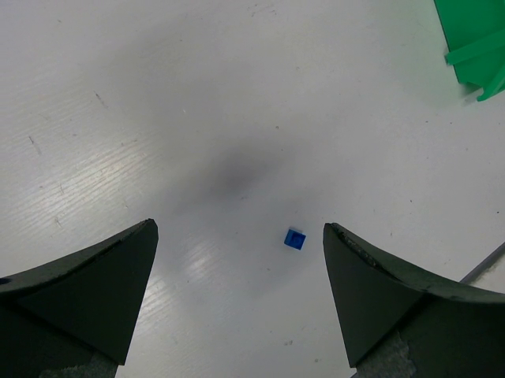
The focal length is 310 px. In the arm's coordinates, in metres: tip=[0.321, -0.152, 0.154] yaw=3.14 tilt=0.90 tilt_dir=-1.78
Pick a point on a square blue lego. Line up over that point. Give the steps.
Square blue lego: at (296, 239)
Where the gripper would land: (206, 208)
Gap right in the picture: about 0.090 m
Gap up in the picture: about -0.032 m
Picture right, in the arm's axes = (cos(yaw), sin(yaw)) = (cos(3.14), sin(3.14)) = (-1.000, 0.002)
Picture up, in the arm's axes = (-sin(yaw), cos(yaw)) = (-0.002, -1.000)
Move = gap right * picture right + gap up * picture up = 0.090 * (-1.000, 0.002) + (-0.032) * (-0.002, -1.000) = (-0.090, 0.032) m
Target = tip + move = (0.321, -0.152) + (-0.090, 0.032) = (0.231, -0.120) m
Distance to move = sqrt((-0.090)^2 + 0.032^2) = 0.096 m
Lined up already (within 0.02 m)? 0.096 >= 0.02, so no
